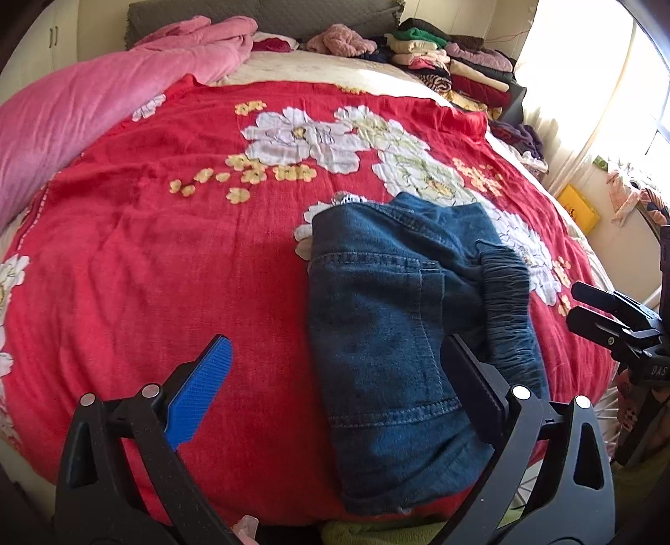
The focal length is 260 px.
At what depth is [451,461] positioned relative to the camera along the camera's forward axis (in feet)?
0.299

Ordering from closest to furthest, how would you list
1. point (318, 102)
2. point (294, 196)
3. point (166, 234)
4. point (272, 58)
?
point (166, 234)
point (294, 196)
point (318, 102)
point (272, 58)

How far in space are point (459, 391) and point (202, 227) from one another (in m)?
0.208

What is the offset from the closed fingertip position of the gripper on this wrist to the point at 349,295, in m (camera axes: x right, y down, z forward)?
(0.008, -0.020, 0.013)

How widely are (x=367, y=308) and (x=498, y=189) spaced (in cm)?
36.6

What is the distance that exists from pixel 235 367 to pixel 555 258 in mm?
417

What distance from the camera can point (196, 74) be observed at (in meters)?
0.436

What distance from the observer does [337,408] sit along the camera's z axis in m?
0.114

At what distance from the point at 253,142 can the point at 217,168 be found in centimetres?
6.1

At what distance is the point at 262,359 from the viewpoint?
0.467ft

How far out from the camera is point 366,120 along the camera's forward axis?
0.385 metres

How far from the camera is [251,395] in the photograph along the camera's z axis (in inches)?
5.06

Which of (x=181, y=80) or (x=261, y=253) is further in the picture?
(x=181, y=80)

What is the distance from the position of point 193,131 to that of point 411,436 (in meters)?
0.366

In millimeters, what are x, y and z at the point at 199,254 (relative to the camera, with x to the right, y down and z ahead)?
(-101, -10, 176)

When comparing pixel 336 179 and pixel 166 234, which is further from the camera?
pixel 336 179

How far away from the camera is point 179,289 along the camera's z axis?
15.6 cm

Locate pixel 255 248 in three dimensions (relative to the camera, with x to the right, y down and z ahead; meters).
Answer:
(-0.059, -0.015, 0.188)

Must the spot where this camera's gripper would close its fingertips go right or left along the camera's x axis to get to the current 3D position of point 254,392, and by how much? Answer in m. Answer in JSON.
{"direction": "left", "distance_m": 0.045}

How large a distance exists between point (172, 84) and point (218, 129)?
0.328 m

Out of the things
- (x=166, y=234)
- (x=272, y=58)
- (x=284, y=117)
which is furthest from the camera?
(x=272, y=58)

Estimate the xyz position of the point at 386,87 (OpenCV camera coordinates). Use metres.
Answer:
(0.180, -0.621, 0.720)

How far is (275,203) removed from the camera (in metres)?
0.220

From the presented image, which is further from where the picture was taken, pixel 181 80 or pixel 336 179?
pixel 181 80

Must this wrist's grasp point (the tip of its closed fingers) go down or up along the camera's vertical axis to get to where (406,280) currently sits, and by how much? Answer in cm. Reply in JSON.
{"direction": "up", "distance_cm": 2.8}

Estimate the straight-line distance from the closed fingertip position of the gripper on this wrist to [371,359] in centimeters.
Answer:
2.3

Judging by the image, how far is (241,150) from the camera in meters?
0.260
